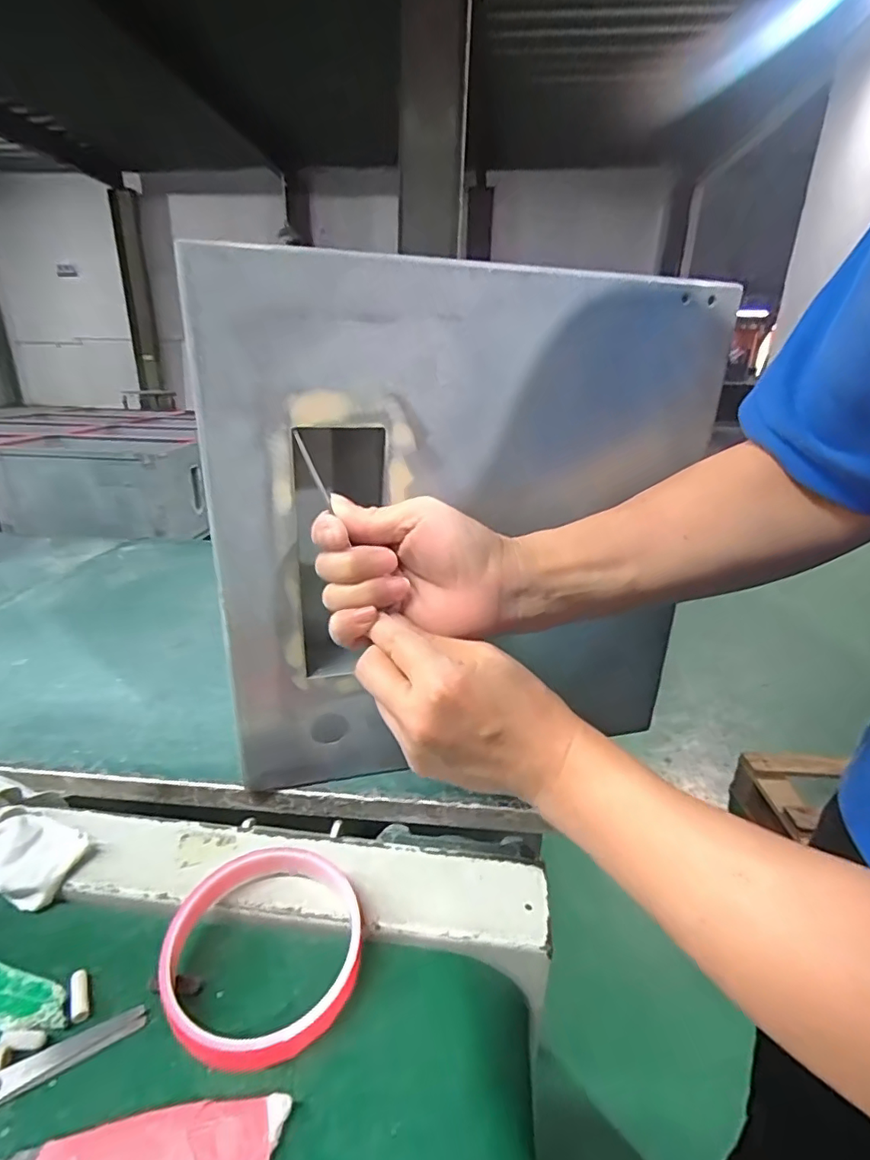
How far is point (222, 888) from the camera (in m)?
0.24
